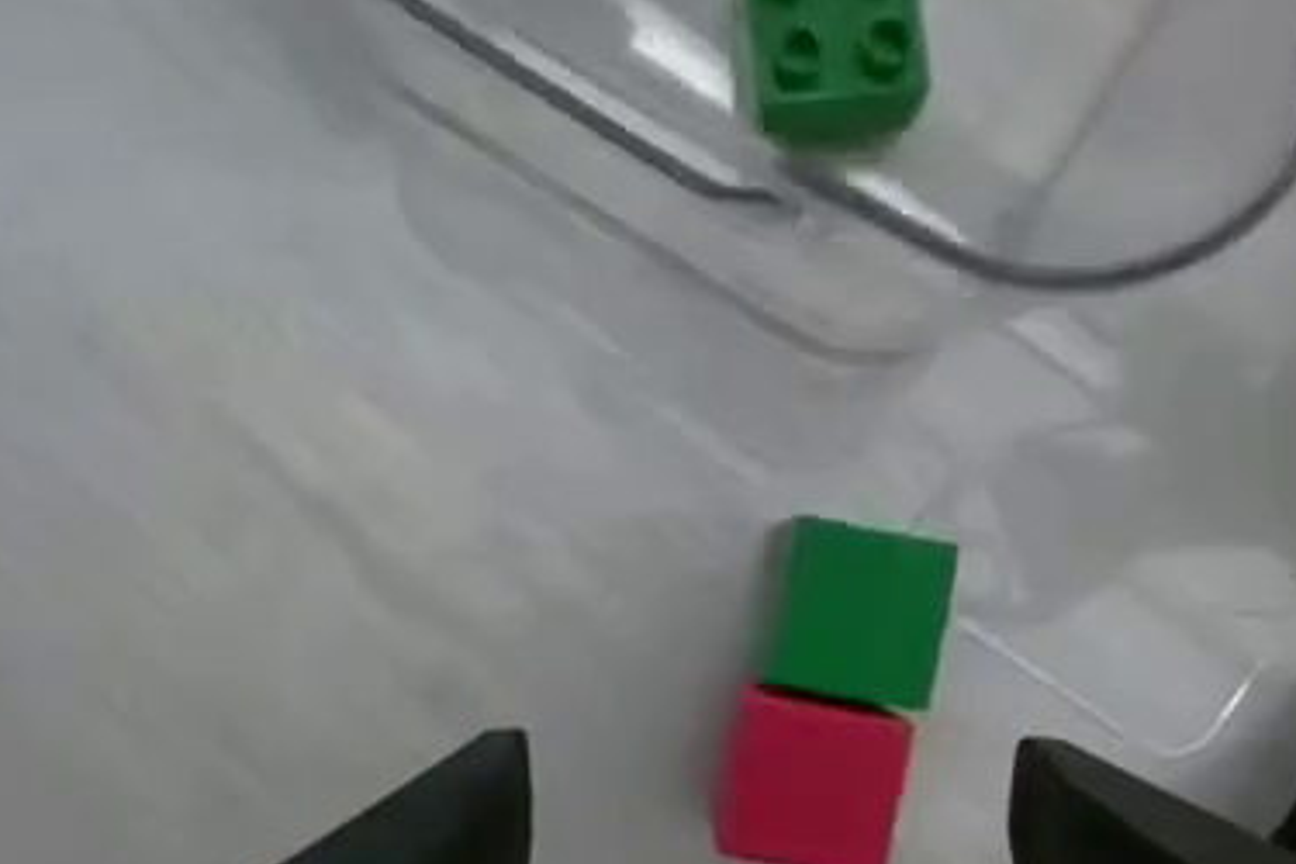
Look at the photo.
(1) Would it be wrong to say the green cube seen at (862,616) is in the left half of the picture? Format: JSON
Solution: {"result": "yes"}
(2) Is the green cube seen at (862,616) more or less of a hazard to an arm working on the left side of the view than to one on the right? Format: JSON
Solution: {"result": "less"}
